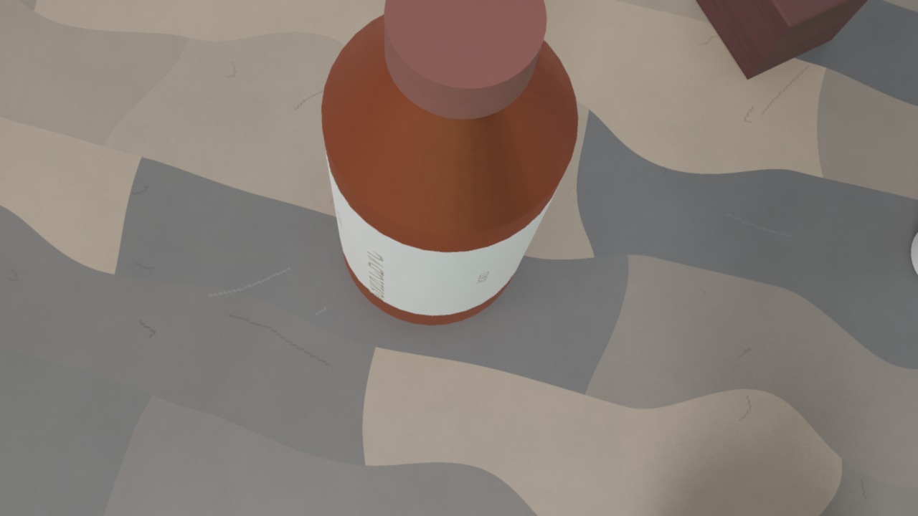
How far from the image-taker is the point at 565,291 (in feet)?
0.974

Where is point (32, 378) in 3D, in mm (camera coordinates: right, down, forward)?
(-129, 36, 277)

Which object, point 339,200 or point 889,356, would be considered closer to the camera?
point 339,200

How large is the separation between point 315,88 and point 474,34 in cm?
15.3

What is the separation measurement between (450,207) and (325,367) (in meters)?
0.108

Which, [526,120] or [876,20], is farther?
[876,20]

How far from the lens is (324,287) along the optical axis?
291 mm

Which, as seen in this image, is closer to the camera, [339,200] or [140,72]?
[339,200]

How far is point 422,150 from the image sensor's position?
185mm

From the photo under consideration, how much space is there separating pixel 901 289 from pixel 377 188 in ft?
0.657

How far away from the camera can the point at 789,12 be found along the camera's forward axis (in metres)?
0.290

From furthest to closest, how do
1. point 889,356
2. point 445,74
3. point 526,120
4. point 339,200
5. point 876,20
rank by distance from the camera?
point 876,20 → point 889,356 → point 339,200 → point 526,120 → point 445,74

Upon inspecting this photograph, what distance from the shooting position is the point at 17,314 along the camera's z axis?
0.924 feet

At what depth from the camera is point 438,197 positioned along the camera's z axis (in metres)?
0.193

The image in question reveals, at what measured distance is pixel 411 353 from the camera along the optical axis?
287mm

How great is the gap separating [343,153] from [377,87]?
0.020 metres

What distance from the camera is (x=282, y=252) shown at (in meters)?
0.293

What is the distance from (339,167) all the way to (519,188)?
4.0 cm

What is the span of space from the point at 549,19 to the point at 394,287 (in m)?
0.127

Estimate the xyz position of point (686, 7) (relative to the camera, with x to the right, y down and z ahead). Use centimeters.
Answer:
(8.2, -9.1, 33.0)

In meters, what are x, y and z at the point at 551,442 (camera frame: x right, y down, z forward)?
(0.029, 0.057, 0.283)

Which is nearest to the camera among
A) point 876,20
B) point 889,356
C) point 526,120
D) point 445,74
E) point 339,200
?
point 445,74

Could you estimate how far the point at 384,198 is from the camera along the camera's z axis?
0.197 metres
